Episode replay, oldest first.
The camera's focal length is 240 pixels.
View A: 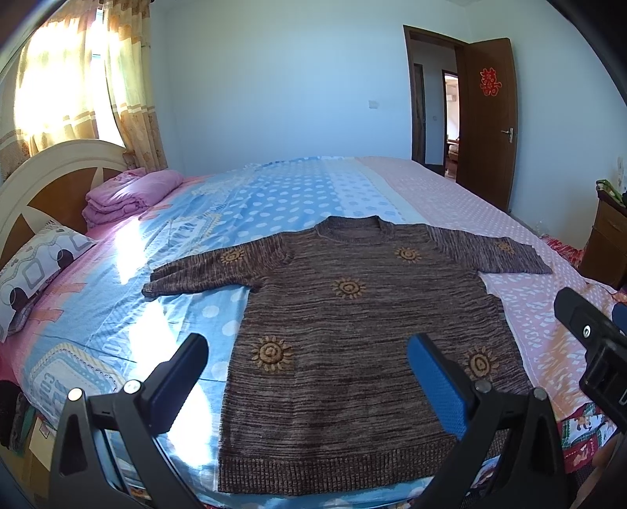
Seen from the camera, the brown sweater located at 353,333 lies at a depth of 31.4 cm.
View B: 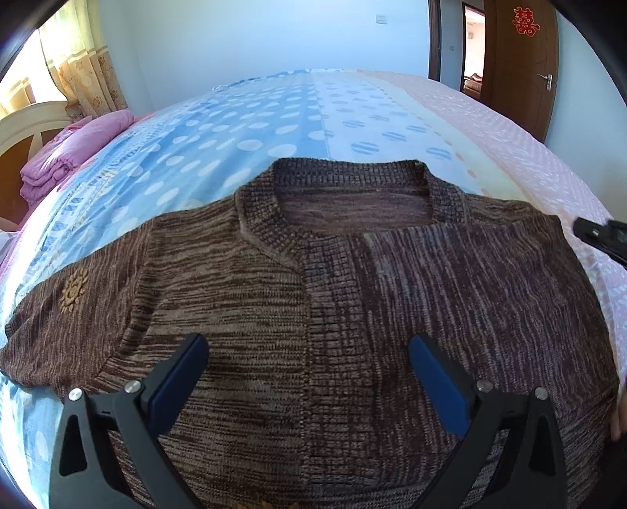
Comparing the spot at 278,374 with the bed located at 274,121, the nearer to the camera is the spot at 278,374.
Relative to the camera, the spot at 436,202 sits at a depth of 15.9 cm.
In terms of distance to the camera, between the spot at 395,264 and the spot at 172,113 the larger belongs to the spot at 172,113.
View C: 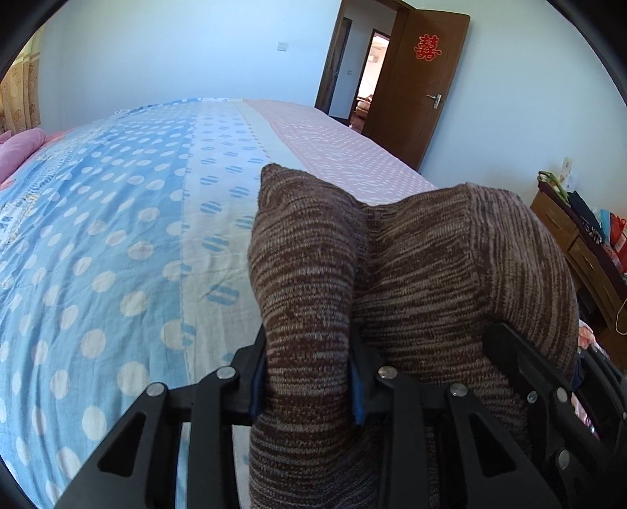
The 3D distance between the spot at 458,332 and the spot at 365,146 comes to 73.9 cm.
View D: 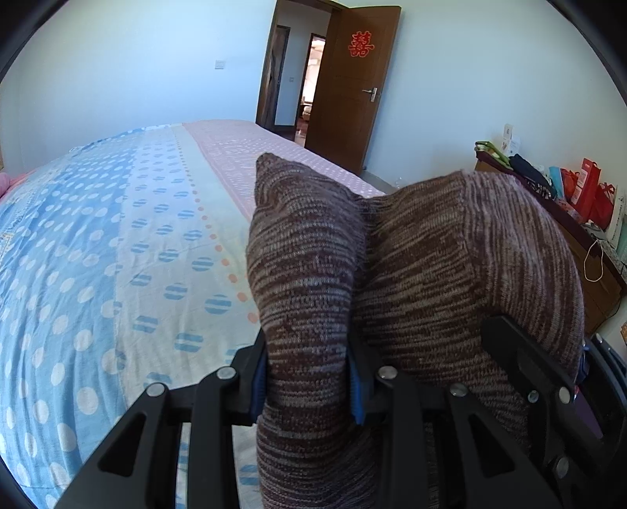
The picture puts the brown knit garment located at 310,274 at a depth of 11.1 cm.
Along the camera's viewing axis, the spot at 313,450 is 7.7 cm out.
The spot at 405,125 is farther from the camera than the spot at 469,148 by 41.0 cm.
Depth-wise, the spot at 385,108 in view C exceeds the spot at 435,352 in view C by 207.8 cm.
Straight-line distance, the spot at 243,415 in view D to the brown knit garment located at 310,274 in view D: 6.8 cm.
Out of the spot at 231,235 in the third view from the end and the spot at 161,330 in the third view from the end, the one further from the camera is the spot at 231,235 in the third view from the end.
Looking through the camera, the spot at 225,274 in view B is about 14.3 cm away.
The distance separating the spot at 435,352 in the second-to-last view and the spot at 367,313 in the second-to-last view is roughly 4.1 cm.
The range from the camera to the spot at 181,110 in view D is 162.2 cm.
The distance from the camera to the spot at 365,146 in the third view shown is 68.8 cm.
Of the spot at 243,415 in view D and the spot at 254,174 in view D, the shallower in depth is the spot at 243,415 in view D.
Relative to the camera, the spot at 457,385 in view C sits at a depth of 6.5 cm.
